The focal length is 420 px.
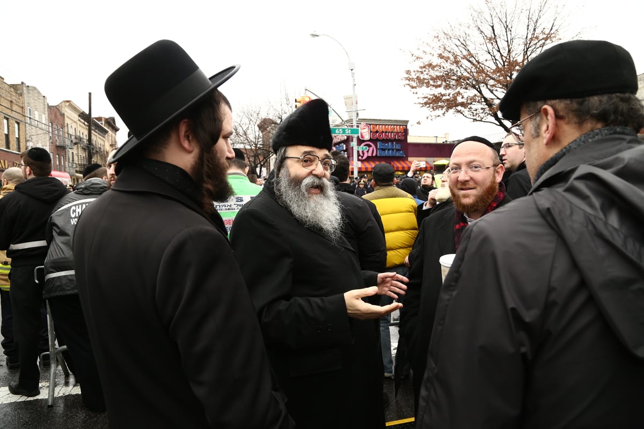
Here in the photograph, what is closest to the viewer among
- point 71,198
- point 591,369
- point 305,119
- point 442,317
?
point 591,369

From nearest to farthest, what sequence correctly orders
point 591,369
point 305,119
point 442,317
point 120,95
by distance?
point 591,369, point 442,317, point 120,95, point 305,119

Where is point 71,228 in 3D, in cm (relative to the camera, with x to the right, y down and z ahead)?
(-230, 13, 385)

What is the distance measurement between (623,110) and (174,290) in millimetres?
1455

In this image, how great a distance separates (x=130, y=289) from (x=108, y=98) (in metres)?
0.72

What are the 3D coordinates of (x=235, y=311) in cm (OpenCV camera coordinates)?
(-28, 31, 135)

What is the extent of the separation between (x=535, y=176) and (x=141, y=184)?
4.43ft

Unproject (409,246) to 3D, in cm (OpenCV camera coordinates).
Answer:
(114, 42, 546)

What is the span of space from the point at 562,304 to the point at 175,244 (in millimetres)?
1084

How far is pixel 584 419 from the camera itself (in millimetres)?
1047

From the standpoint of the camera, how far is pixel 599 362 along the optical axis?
104cm

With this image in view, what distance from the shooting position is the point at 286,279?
2301 millimetres

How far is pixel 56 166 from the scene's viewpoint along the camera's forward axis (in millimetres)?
45781

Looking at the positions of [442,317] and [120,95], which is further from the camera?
[120,95]

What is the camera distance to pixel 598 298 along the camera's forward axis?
1001 mm

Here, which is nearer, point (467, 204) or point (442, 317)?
point (442, 317)

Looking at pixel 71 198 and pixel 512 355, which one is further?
pixel 71 198

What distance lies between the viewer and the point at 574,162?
47.8 inches

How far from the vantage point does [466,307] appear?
3.82 ft

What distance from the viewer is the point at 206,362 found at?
1.29 metres

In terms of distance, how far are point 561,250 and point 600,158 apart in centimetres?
32

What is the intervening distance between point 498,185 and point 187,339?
2.50 m

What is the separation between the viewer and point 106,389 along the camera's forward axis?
57.2 inches
